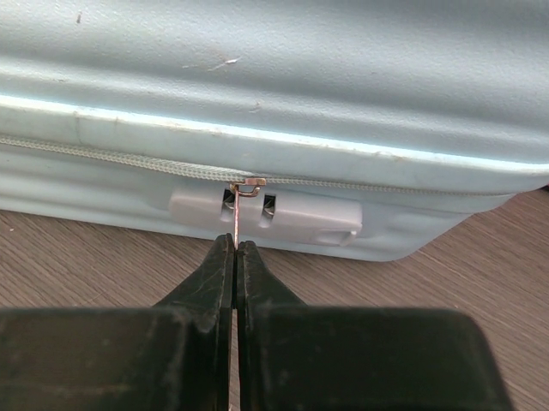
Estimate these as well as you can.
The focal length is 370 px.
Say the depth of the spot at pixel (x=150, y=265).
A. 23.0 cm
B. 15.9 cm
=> A
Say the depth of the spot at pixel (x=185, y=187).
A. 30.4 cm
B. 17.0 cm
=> B
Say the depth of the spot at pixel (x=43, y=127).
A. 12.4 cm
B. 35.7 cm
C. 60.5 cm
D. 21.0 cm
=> A
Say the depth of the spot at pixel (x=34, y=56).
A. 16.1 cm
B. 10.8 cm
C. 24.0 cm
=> B
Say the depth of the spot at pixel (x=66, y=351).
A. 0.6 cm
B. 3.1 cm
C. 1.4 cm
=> B
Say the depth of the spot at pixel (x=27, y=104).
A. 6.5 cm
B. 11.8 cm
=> B
